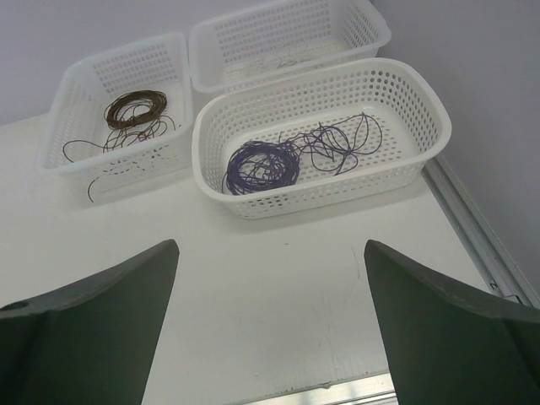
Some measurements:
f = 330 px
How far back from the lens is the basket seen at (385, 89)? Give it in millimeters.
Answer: Estimated at 558 millimeters.
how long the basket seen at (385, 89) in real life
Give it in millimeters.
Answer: 356 millimeters end to end.
